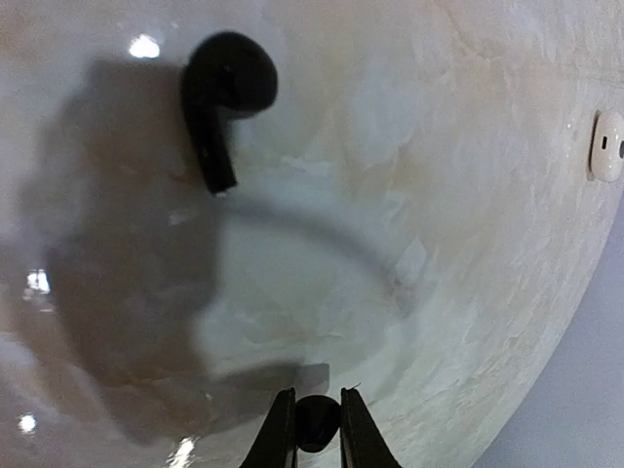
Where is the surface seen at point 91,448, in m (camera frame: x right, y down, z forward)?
(-0.069, 0.067, 0.071)

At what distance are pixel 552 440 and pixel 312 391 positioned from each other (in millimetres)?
434

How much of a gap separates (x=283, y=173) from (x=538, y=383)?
1.540ft

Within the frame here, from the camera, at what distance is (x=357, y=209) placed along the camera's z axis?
89 millimetres

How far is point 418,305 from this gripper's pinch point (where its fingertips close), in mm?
52

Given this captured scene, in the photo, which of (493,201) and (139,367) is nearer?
(139,367)

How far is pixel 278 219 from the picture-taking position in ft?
0.26

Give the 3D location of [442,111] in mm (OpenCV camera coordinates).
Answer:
(39, -37, 92)

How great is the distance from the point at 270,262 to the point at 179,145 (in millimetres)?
35

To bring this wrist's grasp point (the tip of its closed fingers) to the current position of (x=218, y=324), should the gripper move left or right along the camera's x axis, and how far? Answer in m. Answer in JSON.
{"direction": "left", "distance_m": 0.025}

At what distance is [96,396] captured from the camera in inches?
2.68

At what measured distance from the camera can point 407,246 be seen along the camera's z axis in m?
0.10

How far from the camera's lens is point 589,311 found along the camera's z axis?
1.076ft

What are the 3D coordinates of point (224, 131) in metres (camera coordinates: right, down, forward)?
(-0.018, -0.021, 0.065)

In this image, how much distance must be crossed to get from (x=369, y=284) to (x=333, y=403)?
0.04 meters

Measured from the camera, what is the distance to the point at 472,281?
133 mm

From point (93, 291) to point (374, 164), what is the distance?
7.6 centimetres

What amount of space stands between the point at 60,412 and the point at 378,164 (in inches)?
4.45

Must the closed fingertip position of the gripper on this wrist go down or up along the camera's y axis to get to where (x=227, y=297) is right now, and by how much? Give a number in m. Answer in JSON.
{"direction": "up", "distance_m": 0.037}

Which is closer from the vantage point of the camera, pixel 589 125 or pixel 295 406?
pixel 295 406

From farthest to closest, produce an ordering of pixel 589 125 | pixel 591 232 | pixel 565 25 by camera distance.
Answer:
pixel 591 232, pixel 589 125, pixel 565 25

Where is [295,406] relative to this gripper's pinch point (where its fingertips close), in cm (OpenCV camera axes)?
(-0.7, 0.1, 0.1)

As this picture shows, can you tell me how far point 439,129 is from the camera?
0.307 feet

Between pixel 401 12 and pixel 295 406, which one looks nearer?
pixel 401 12

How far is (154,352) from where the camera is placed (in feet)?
0.24

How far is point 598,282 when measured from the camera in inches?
12.88

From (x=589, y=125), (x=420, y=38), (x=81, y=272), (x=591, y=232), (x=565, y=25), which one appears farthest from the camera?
(x=591, y=232)
